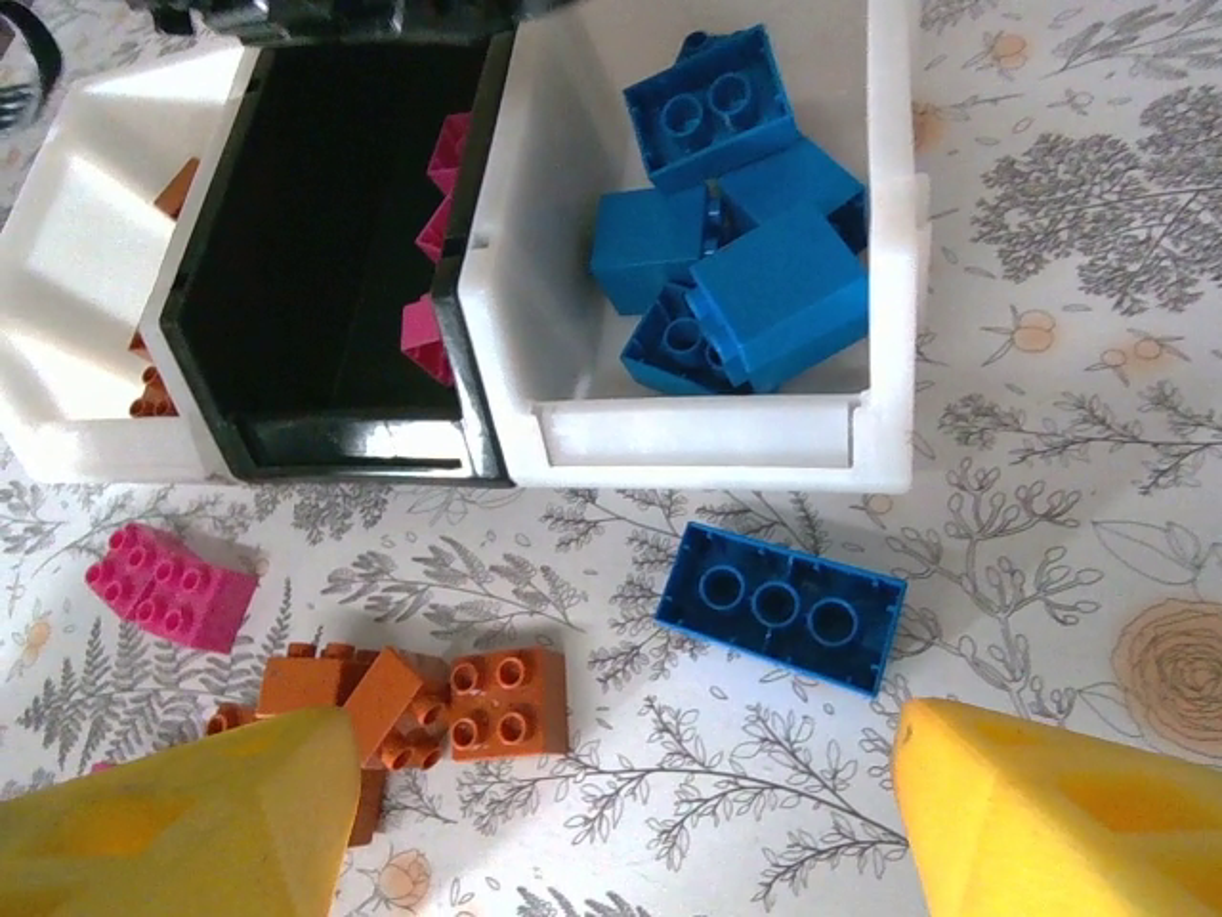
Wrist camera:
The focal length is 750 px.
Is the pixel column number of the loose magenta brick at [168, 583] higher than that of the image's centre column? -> no
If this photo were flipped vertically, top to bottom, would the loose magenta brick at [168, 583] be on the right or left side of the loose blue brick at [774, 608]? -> left
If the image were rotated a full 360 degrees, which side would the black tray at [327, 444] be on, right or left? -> left
